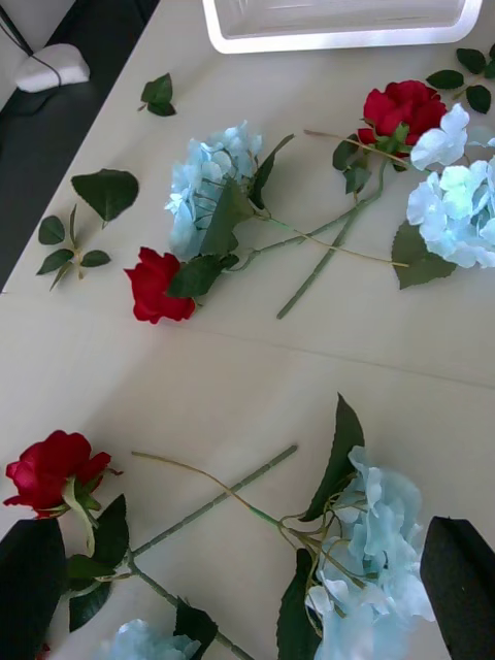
Between point 414,93 and point 109,227, which is nearer the lens?
Point 414,93.

What is the distance between point 252,136 and point 109,54, measured point to point?
201.9 cm.

How far does the camera sit from point 252,136?
55.9 cm.

Where along the depth axis is point 81,19, counting from the camera?
224.4 cm.

the depth at point 234,95?
60.4 cm.

Point 109,54 — depth?
205.8 cm.

